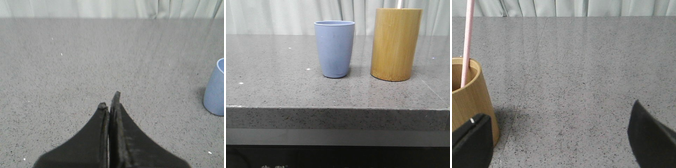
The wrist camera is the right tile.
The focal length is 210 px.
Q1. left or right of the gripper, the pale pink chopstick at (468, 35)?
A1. left

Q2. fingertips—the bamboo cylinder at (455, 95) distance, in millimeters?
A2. 170

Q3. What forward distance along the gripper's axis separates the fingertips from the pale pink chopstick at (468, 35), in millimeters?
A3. 175

